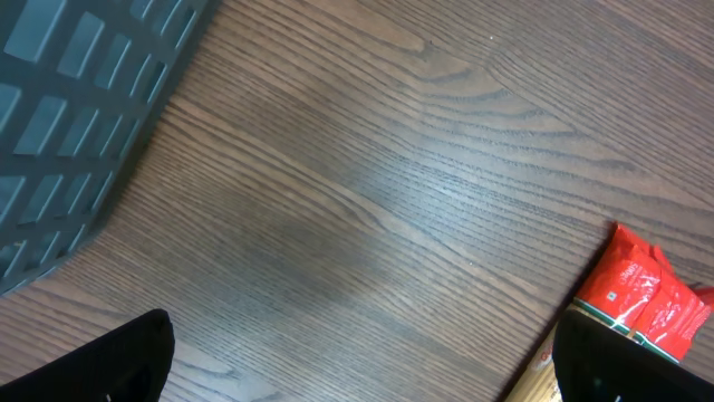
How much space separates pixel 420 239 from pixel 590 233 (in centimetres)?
13.5

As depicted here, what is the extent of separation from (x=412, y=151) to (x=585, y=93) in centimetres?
14.1

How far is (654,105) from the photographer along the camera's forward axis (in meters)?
0.28

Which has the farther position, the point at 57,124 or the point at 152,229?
the point at 152,229

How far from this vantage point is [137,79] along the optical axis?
0.636ft

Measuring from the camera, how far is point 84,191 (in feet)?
0.66

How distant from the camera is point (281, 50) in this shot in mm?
264

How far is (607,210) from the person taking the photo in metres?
0.28

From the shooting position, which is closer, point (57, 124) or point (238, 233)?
point (57, 124)

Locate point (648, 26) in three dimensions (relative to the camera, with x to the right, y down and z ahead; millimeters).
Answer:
(221, -134, 274)

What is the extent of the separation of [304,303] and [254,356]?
0.184 ft

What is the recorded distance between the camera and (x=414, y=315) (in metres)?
0.28

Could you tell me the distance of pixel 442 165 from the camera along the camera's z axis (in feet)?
0.89

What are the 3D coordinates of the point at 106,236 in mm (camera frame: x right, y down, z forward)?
(-187, 25, 266)

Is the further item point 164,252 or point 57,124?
point 164,252

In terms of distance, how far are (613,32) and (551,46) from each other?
4.9 cm

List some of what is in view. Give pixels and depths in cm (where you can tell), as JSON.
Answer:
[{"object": "pasta package", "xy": [646, 296], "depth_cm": 24.8}, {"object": "grey mesh basket", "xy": [67, 101]}]

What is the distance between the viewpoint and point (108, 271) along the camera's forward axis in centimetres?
26.8
